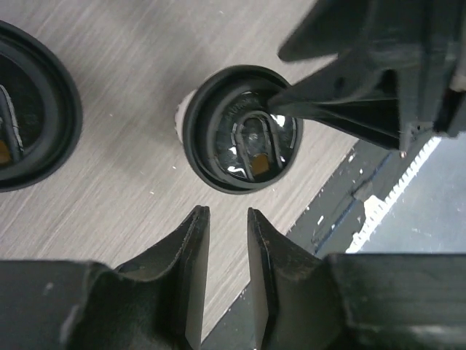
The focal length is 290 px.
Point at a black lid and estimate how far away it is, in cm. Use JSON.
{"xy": [41, 117], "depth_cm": 14.4}
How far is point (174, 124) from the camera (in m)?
0.29
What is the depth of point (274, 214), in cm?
35.9
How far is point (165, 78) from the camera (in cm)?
27.4
